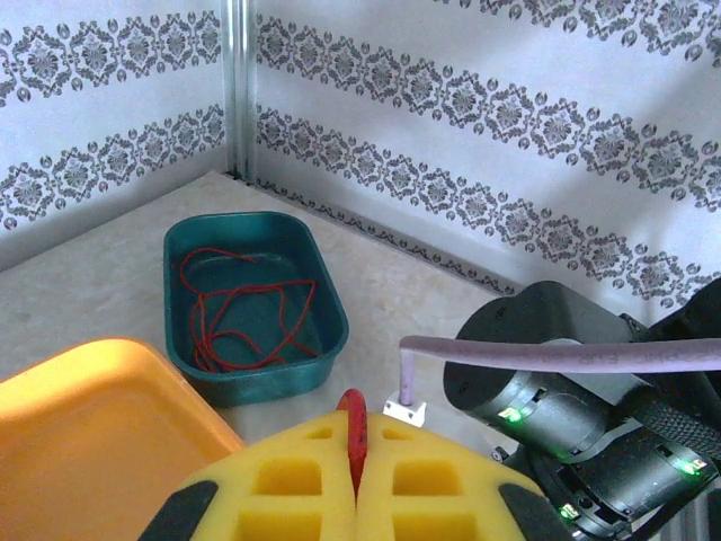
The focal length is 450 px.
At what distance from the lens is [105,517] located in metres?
0.323

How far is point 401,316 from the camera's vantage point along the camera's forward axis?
536 millimetres

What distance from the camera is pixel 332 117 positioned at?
66.8 cm

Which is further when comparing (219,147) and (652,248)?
(219,147)

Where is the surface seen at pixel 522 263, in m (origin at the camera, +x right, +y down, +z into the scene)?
(0.240, -0.016, 0.627)

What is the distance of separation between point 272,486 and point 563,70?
545mm

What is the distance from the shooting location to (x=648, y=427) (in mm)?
180

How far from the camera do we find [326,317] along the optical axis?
472 millimetres

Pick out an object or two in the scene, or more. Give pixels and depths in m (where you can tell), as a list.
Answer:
- loose red cable [231,310]
- teal tray [250,216]: 0.544 m
- red strand [353,411]

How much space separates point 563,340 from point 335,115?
1.875ft

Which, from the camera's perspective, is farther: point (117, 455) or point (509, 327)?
point (117, 455)

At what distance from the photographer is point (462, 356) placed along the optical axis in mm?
159

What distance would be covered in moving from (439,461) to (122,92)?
635 millimetres

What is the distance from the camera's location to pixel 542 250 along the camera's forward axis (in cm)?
60.2

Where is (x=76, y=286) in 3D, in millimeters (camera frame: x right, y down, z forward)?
(-316, 14, 500)

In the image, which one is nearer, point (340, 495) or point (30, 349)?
point (340, 495)

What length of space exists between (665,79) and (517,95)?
0.475 ft

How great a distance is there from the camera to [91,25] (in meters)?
0.495
